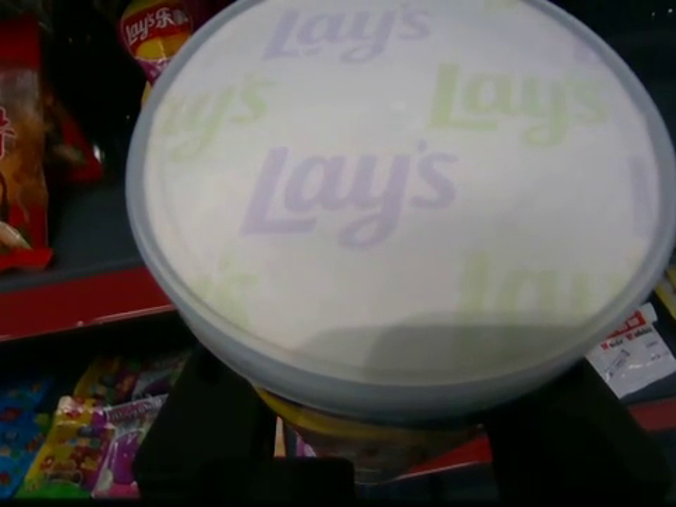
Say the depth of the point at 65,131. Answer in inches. 19.9
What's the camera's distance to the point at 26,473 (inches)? 27.1
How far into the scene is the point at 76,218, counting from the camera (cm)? 44.2
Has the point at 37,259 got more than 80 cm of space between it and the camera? no
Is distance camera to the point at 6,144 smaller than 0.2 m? no
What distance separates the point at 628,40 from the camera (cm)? 54.6
